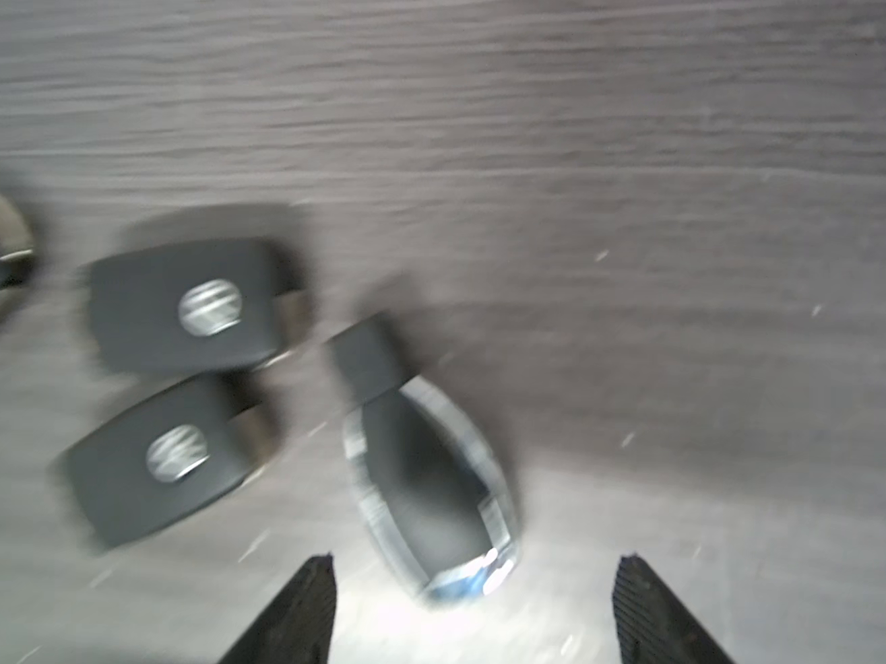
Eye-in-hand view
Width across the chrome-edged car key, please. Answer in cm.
3.5 cm
